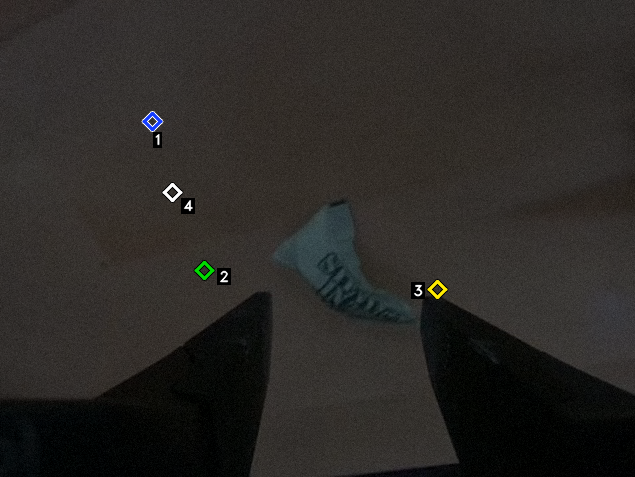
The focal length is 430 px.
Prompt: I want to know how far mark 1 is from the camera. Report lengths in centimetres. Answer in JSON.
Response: {"estimate_cm": 12.8}

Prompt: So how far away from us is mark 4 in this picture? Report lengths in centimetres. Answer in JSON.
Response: {"estimate_cm": 14.0}

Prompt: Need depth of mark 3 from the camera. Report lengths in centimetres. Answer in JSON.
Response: {"estimate_cm": 15.4}

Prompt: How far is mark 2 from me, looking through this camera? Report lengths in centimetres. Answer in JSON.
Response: {"estimate_cm": 15.6}

